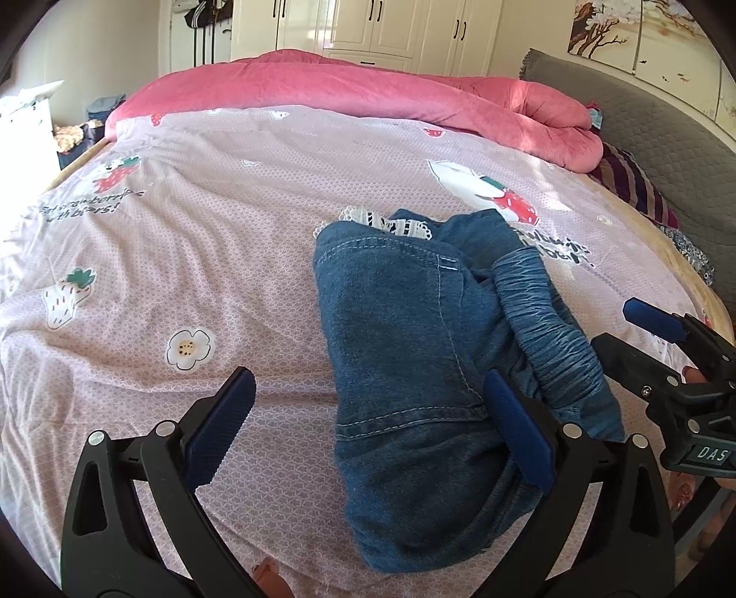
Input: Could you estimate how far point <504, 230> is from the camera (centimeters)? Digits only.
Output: 21.6
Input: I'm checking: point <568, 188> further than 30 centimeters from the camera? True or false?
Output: true
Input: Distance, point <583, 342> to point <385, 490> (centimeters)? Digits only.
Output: 10.8
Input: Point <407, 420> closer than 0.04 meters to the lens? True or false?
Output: false
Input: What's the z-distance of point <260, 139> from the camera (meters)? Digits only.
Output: 0.356
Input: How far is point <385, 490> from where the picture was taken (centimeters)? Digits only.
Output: 7.6
